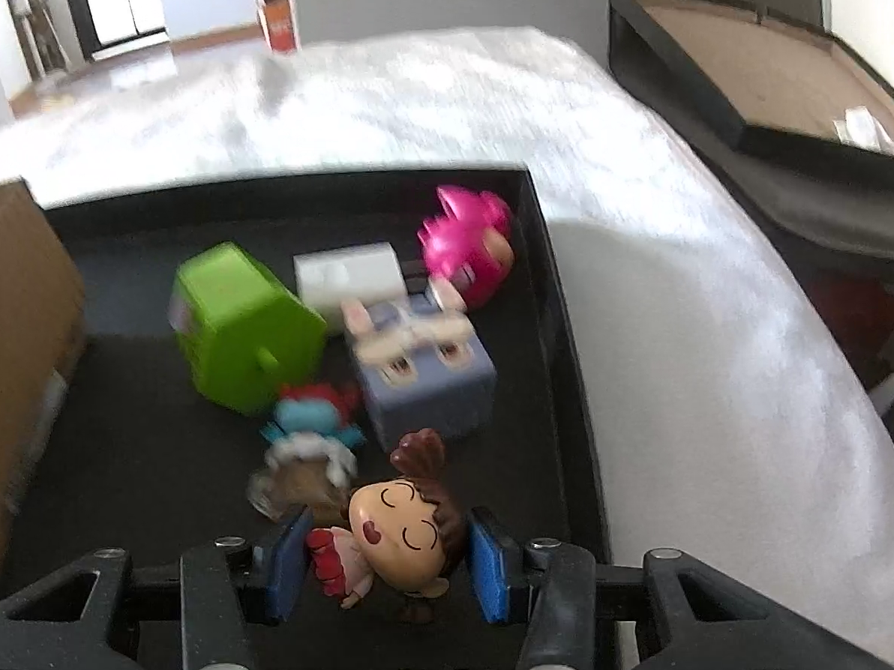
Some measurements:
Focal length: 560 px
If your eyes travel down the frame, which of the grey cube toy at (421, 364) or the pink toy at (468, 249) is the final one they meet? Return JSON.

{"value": "the grey cube toy"}

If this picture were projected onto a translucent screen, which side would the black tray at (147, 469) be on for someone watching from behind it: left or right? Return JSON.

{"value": "right"}

